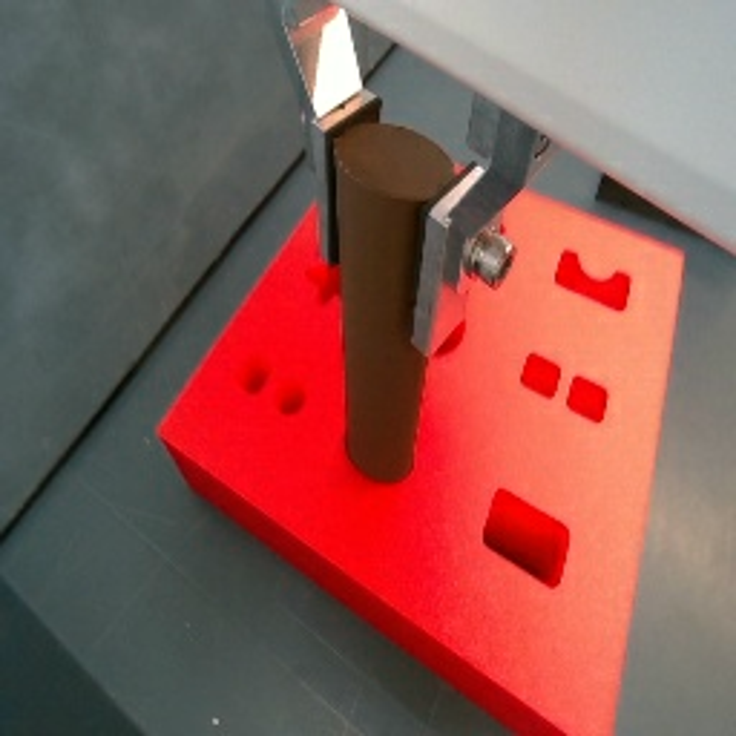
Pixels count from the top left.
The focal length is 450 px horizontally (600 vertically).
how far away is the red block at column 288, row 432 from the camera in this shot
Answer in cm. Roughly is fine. Roughly 23 centimetres.
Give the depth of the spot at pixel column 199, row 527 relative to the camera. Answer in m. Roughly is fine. Roughly 0.26 metres.
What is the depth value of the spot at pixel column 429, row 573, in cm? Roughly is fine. Roughly 20 centimetres.
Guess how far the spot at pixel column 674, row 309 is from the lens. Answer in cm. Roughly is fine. Roughly 26 centimetres.
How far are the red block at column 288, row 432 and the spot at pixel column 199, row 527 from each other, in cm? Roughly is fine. Roughly 8 centimetres.
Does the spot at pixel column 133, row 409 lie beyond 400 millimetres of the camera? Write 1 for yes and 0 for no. 0
